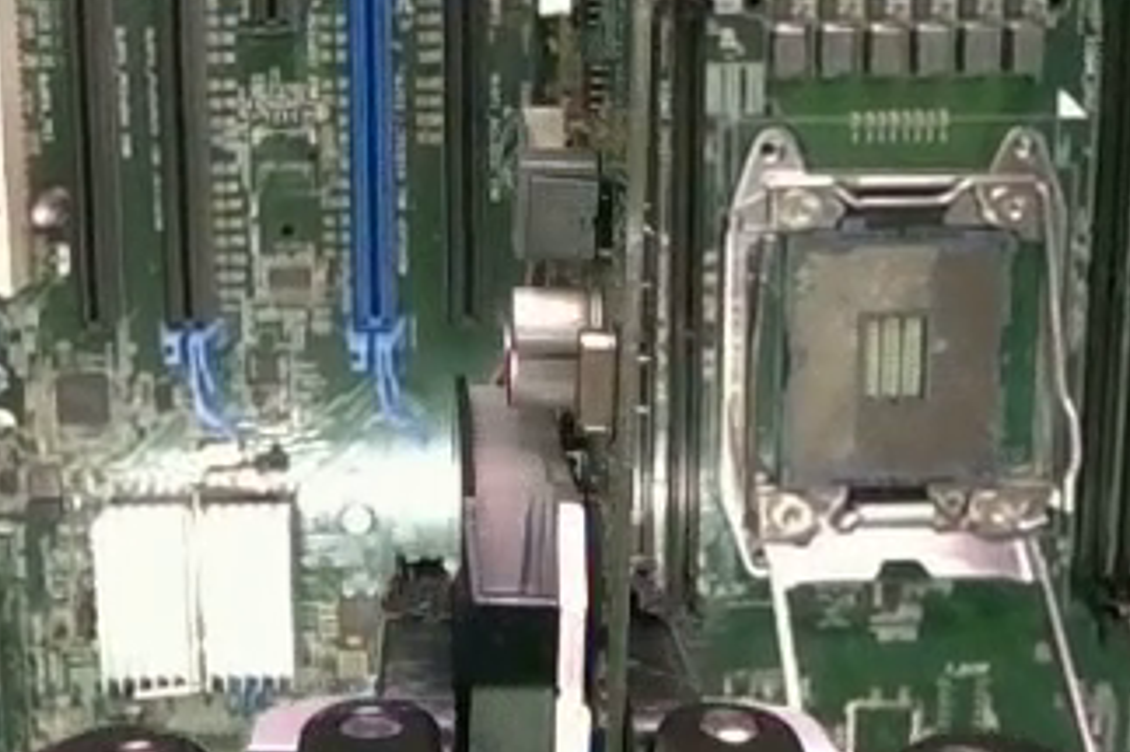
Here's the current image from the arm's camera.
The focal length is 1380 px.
If the camera were focused on the gpu, would switching to the CPU socket mean focusing nearer?
(a) yes
(b) no
=> b
Would a hand coming straight in from the right edge of the frame pass the CPU socket's horizontal position before reaching the gpu's?
(a) yes
(b) no
=> a
In a top-bottom mirrored copy of this photo, which side shows the CPU socket, left or right?
(a) right
(b) left
=> a
